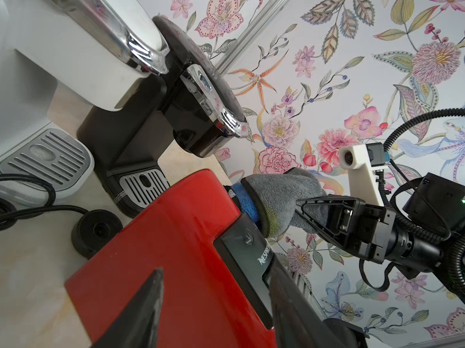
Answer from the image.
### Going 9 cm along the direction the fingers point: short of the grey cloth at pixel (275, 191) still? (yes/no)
Yes

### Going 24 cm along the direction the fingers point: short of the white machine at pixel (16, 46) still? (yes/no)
No

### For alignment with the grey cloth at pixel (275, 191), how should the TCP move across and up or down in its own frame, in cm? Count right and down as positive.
[+7.7, +5.4]

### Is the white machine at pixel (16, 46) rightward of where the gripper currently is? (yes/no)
No

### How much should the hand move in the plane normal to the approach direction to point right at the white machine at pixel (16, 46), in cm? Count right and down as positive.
[-16.3, -10.0]

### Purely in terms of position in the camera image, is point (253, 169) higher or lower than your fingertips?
Higher

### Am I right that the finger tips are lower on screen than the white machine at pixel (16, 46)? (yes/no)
Yes

